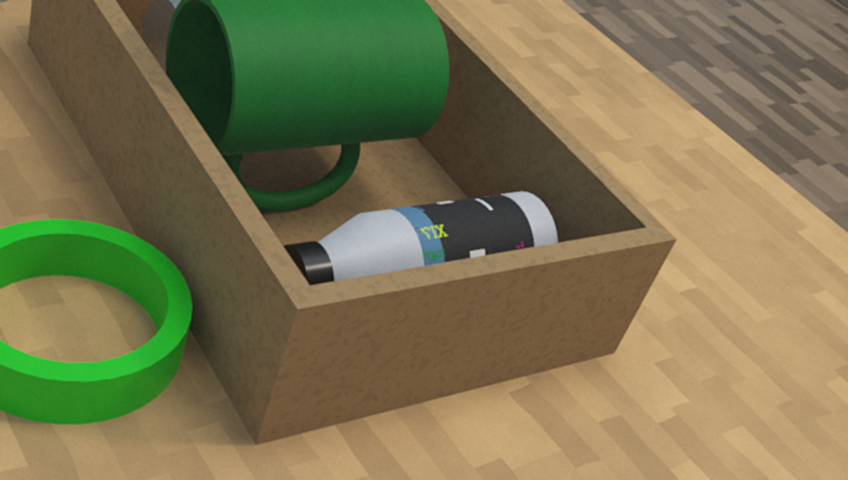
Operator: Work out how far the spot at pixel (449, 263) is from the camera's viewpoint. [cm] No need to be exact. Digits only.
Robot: 46
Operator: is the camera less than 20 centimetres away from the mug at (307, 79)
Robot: No.
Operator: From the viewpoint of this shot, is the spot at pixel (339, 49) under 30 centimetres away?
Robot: No.
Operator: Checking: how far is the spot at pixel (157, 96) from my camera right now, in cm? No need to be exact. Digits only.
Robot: 49
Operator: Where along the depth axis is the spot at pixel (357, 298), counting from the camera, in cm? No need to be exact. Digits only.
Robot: 43
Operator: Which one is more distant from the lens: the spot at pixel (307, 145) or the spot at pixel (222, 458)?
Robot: spot at pixel (307, 145)
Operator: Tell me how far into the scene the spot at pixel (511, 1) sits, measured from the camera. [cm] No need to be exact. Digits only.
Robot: 87
